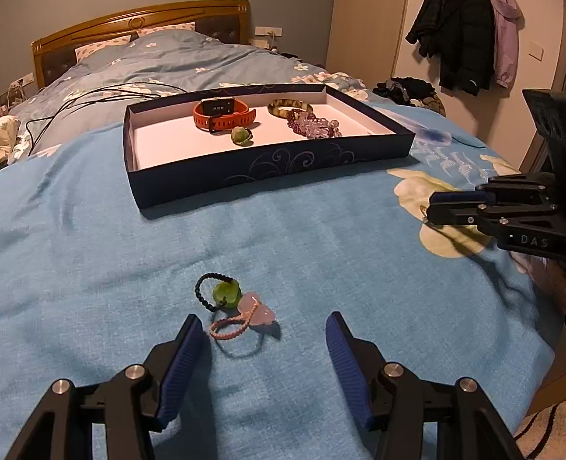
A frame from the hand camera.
Query: Less than 10 cm from the camera: is that where the spot at pixel (484,262) is?
(a) No
(b) Yes
Result: (a) No
Query: How much distance separates the camera from the spot at pixel (264,188)?
(a) 13 cm
(b) 21 cm
(c) 35 cm
(d) 8 cm
Result: (b) 21 cm
Query: camera to the bed at pixel (44,251) distance pls
(a) 3 cm
(b) 6 cm
(c) 1 cm
(d) 14 cm
Result: (d) 14 cm
